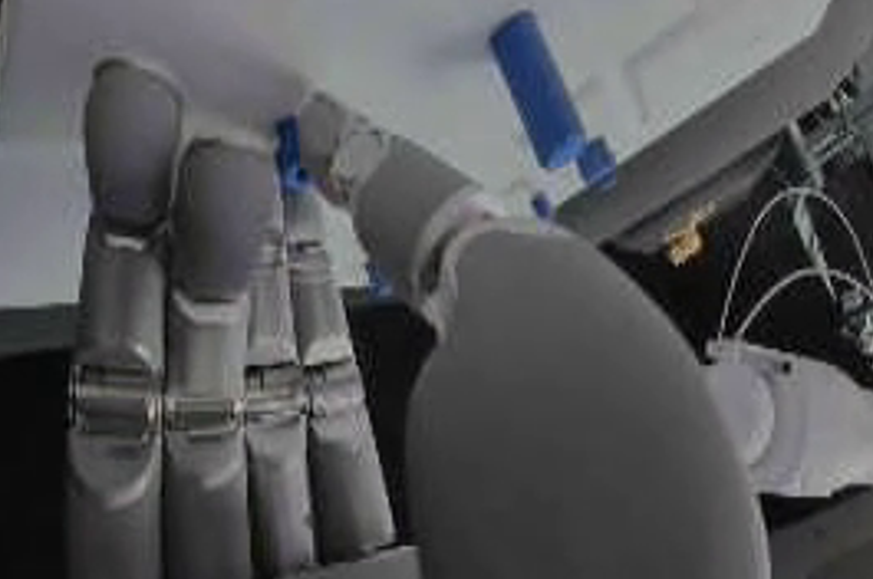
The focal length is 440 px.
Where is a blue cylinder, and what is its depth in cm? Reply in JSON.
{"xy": [545, 103], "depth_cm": 11.4}
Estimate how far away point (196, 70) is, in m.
0.10
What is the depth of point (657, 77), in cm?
21.1
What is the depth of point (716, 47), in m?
0.20
